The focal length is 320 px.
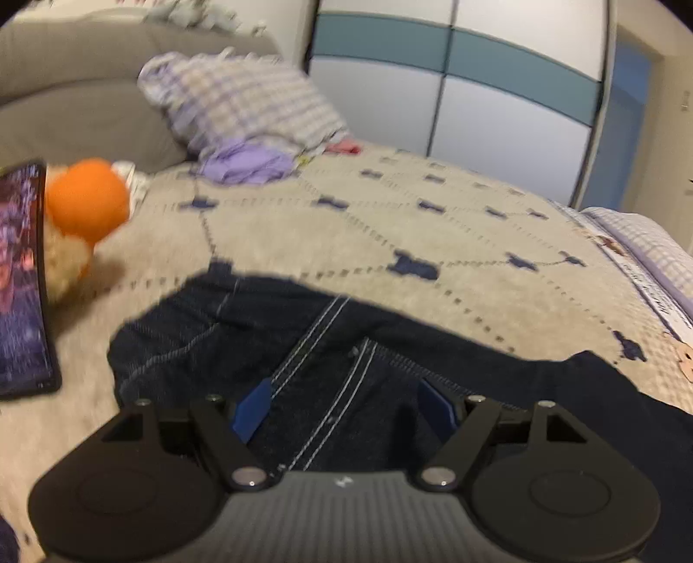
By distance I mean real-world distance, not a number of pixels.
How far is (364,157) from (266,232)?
2.222 feet

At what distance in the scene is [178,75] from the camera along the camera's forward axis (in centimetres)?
48.5

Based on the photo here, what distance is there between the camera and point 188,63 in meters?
0.502

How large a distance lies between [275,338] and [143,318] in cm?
7.7

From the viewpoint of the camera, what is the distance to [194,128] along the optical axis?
55.8cm

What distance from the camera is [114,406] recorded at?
0.143m

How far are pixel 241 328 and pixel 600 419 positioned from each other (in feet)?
0.787

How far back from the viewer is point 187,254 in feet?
0.954

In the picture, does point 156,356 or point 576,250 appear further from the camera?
point 576,250

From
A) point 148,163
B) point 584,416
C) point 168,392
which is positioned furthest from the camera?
point 148,163

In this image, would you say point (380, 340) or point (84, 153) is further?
point (84, 153)

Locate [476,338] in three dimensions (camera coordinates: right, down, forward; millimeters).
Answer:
(107, 27, 248)

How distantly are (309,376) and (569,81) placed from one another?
1.890m

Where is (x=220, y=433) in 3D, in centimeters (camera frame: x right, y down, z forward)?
(-3.1, 3.3, 7.4)

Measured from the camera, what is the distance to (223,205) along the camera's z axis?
1.388 ft

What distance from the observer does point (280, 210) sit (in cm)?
42.9

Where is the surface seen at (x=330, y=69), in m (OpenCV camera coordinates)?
(-0.075, -1.283, 1.427)

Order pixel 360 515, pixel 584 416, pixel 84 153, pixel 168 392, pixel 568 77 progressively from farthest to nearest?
1. pixel 568 77
2. pixel 84 153
3. pixel 584 416
4. pixel 168 392
5. pixel 360 515

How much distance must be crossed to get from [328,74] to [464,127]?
78.5 cm

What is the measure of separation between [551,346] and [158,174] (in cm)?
70.0

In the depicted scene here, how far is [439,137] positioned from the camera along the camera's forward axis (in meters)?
1.466

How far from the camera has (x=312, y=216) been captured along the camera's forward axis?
428mm

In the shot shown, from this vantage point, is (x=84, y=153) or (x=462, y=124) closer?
(x=84, y=153)
